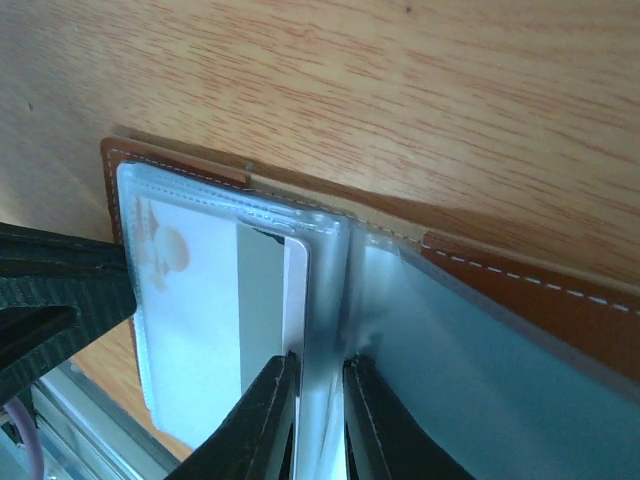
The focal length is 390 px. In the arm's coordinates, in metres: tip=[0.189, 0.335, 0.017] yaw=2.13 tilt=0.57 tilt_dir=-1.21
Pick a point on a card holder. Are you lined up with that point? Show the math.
Card holder: pixel (481, 335)
Spot straight below the gripper: (319, 376)
Error right in the picture ≈ 0.034 m
Error up in the picture ≈ 0.021 m
Picture right, in the arm's axes = (cos(yaw), sin(yaw)) = (cos(2.13), sin(2.13)) = (-0.531, 0.848)
Picture up, in the arm's axes = (-sin(yaw), cos(yaw)) = (-0.848, -0.531)
Move = error right × picture right + error up × picture up = 0.034 × (-0.531, 0.848) + 0.021 × (-0.848, -0.531) = (-0.036, 0.018) m
Goal = tip + move = (0.189, 0.335) + (-0.036, 0.018) = (0.153, 0.353) m
Distance to move = √((-0.036)² + 0.018²) = 0.040 m
Lined up (within 0.02 m)? 0.040 ≥ 0.02, so no
